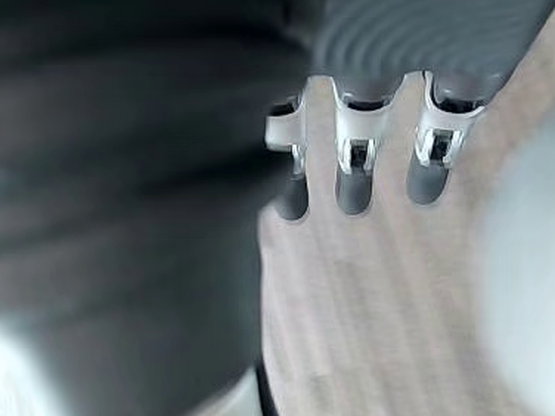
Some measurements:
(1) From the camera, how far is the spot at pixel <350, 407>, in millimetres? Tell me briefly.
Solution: 665 millimeters.
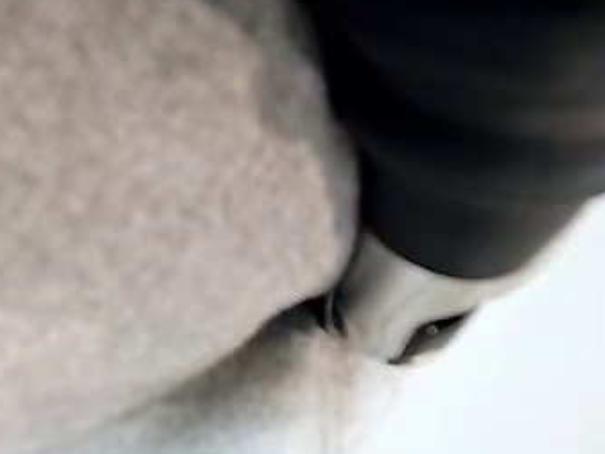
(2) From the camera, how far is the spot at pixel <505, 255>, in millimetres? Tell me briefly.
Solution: 70 millimeters.
